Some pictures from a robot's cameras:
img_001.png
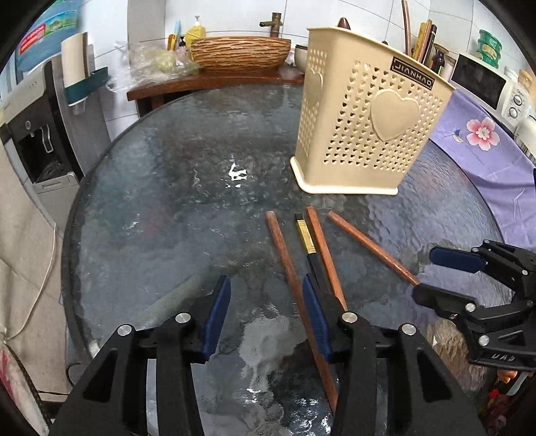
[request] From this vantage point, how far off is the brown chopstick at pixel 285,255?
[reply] Around 15.1 centimeters
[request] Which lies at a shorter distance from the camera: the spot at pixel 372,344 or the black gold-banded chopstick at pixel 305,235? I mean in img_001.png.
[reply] The spot at pixel 372,344
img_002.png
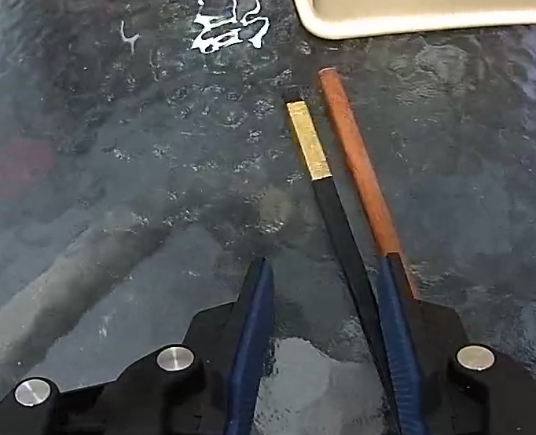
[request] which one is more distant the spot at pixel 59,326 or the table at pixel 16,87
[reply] The table at pixel 16,87
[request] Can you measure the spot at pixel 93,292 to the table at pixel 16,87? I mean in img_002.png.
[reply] Around 10.5 centimeters
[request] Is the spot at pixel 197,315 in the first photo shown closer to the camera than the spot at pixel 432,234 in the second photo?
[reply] Yes
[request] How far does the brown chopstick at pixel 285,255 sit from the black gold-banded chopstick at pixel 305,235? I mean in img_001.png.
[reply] Around 2.5 centimeters
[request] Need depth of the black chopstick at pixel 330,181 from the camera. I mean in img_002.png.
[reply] Around 14.8 centimeters
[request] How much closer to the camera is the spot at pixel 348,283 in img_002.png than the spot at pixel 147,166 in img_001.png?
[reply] 7.7 centimeters
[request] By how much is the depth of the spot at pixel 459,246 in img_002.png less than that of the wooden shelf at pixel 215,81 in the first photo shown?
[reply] 37.6 centimeters
